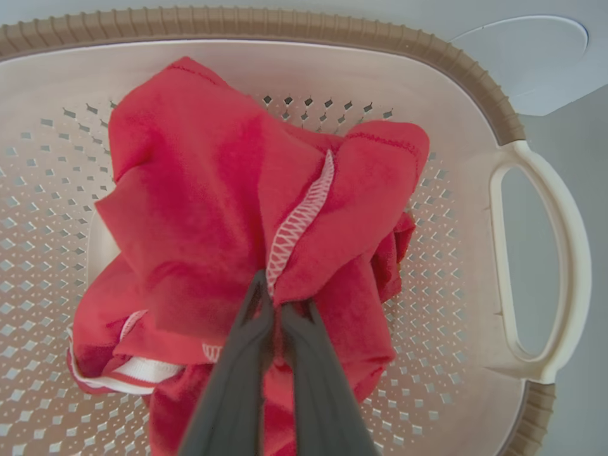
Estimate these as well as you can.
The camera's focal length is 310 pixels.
Between point column 572, row 159 and the white side handle located at column 573, row 265, the object deeper in the scene is point column 572, row 159.
Point column 510, row 395 sits 14.7 cm from the camera.
Depth-wise, point column 506, row 134 exceeds point column 158, row 179 by 2.7 cm.
A straight line from point column 506, row 134 to the white side handle located at column 573, row 265 would be 6.3 cm long.
A string stretched from point column 277, row 152 to point column 137, row 137 would measure 5.9 cm.
